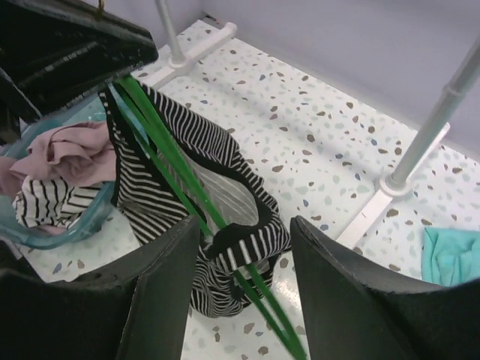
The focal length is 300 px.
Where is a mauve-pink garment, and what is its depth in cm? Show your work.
Pixel: (76, 153)
Edge pixels: (56, 128), (66, 180)
Span in the image = √((66 - 56)² + (180 - 128)²) = 53 px
Physical span ≈ 9.4 cm
Depth = focal length × physical span / span in the image = 300 × 9.4 / 53 = 53.2 cm
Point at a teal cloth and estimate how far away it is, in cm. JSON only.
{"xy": [451, 259], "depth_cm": 47.2}
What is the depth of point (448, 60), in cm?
50.9
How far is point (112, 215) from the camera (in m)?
0.583
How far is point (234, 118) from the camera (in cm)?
66.9
